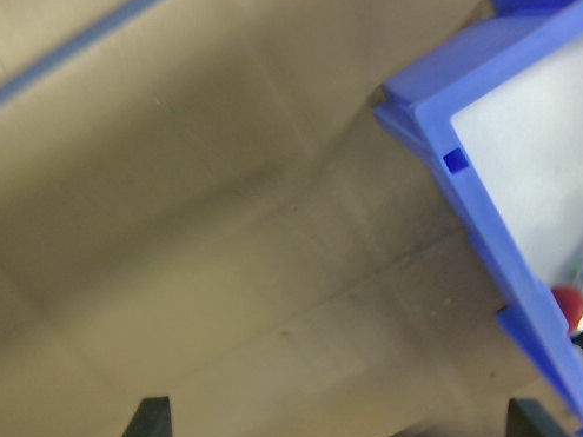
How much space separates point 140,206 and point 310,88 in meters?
0.139

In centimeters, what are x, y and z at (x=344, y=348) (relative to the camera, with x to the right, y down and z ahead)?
(4.1, 10.1, 42.3)

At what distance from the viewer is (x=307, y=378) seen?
16.95 inches

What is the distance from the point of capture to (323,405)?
1.445 ft

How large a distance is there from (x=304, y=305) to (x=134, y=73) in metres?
0.201

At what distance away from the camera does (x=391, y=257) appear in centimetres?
40.0

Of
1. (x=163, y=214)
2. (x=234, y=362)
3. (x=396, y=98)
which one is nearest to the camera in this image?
(x=396, y=98)

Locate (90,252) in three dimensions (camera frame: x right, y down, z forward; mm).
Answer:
(-142, 24, 381)

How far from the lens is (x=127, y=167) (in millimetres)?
363

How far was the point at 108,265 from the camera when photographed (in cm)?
38.5

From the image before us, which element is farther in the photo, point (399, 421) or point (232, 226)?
point (399, 421)

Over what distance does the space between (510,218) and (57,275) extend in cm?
32.2

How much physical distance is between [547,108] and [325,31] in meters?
0.152

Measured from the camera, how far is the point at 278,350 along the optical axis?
16.51 inches

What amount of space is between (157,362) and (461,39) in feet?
1.020

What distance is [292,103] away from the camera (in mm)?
357

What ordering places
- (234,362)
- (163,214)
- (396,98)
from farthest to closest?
(234,362) > (163,214) > (396,98)

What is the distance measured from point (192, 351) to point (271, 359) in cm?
6.1

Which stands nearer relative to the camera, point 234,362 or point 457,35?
point 457,35

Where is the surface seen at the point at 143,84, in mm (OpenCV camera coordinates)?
(-94, -85, 346)

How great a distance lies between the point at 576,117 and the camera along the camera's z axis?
0.360 m

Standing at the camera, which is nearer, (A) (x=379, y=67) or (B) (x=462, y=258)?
(A) (x=379, y=67)

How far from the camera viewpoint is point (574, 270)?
1.301ft
